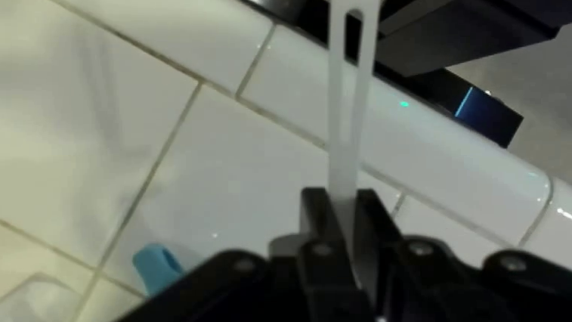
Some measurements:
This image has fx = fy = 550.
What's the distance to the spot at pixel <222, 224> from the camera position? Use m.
0.265 m

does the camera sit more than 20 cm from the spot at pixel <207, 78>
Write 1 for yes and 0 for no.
1

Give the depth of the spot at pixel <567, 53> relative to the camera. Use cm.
128.8 cm

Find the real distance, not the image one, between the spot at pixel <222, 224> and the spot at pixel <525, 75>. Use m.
1.183 m

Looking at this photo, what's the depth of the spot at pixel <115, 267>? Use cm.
26.0 cm

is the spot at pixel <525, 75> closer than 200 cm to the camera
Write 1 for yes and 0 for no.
1

